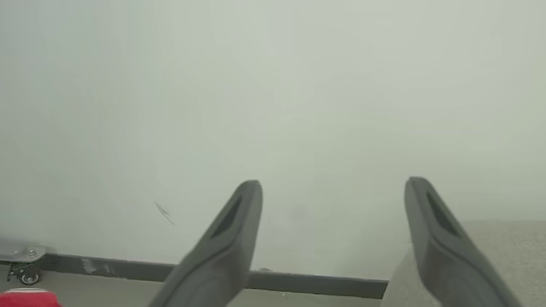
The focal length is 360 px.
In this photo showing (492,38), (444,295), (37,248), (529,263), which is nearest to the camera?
(444,295)

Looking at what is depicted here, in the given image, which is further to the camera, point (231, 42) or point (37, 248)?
point (37, 248)

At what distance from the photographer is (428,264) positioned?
83 millimetres

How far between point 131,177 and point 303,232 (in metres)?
0.359

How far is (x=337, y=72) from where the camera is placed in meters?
0.588

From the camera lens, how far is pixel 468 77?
0.541m

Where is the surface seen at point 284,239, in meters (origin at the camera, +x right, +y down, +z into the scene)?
(0.024, 0.176, 0.730)

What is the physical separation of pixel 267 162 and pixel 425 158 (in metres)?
0.281

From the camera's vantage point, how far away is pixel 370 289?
2.404 feet

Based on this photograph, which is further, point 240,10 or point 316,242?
point 316,242

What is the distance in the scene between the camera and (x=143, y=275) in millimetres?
845

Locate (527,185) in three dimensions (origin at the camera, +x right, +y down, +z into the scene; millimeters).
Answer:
(440, 51, 576)

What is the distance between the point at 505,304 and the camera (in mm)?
62

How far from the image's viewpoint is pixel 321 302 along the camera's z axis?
29.56 inches

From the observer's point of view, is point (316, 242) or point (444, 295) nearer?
point (444, 295)

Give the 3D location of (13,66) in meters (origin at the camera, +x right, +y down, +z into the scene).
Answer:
(-0.459, -0.151, 0.718)

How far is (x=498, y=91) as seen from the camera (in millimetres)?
537

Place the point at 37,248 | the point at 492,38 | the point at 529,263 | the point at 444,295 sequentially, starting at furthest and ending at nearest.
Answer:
the point at 37,248, the point at 492,38, the point at 529,263, the point at 444,295

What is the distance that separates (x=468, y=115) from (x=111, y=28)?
594mm

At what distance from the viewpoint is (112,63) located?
0.672m

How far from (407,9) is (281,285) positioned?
0.582 m

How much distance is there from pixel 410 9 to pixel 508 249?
1.205 feet

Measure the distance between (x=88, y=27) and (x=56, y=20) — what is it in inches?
2.29
